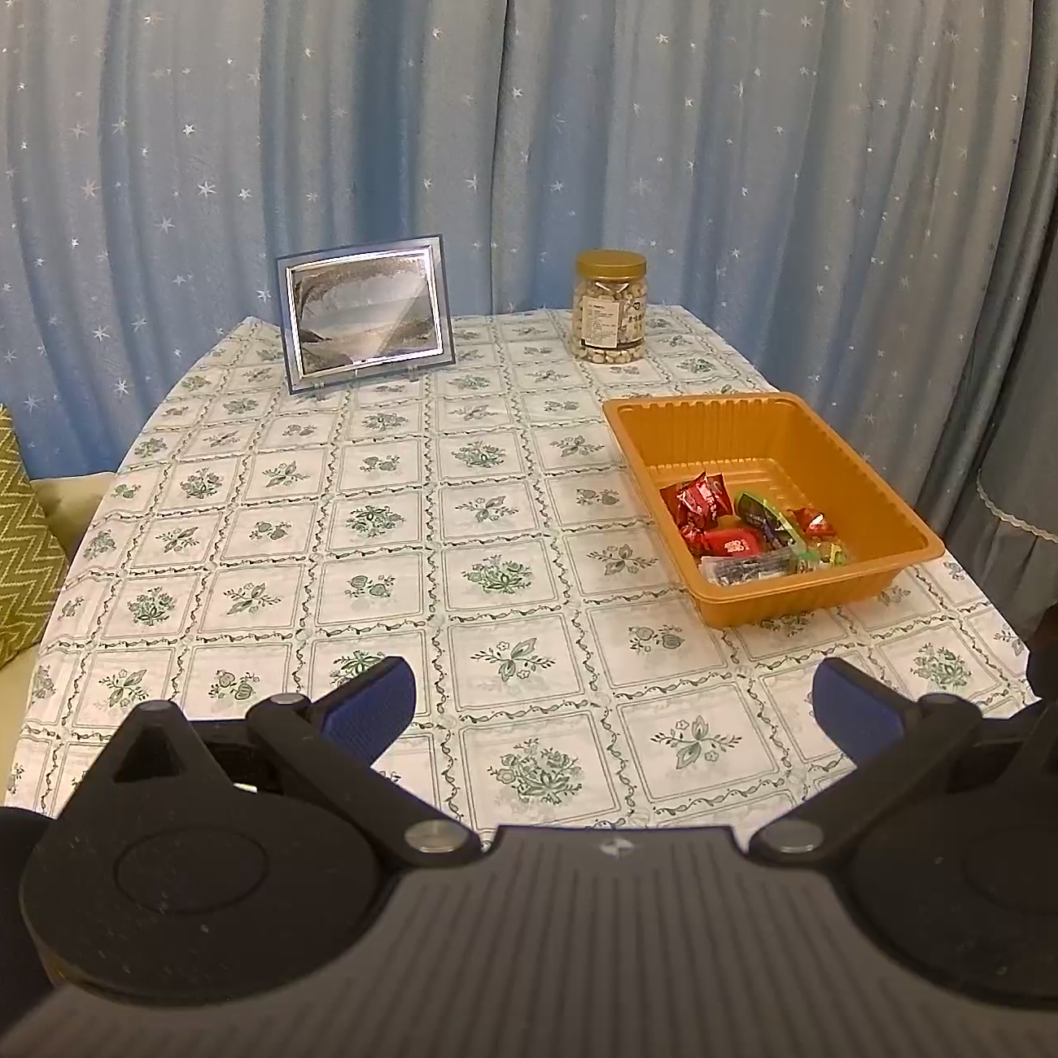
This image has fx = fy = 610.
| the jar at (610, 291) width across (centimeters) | 9.4 |
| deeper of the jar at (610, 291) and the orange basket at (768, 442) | jar |
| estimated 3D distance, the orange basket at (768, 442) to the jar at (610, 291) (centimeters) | 29.3 |
